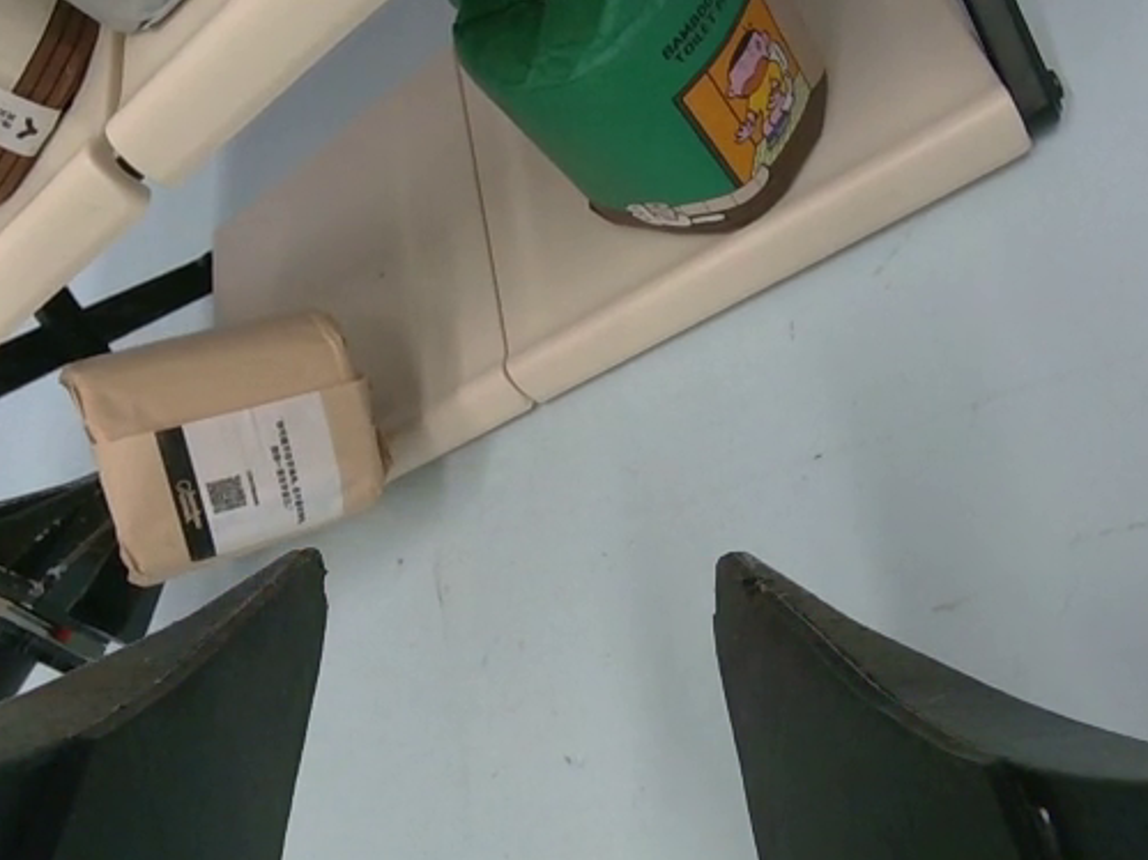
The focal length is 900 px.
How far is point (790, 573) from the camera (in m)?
0.34
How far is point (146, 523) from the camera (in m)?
0.38
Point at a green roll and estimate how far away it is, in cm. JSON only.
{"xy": [638, 37], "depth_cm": 28.2}
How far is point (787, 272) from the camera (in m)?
0.37
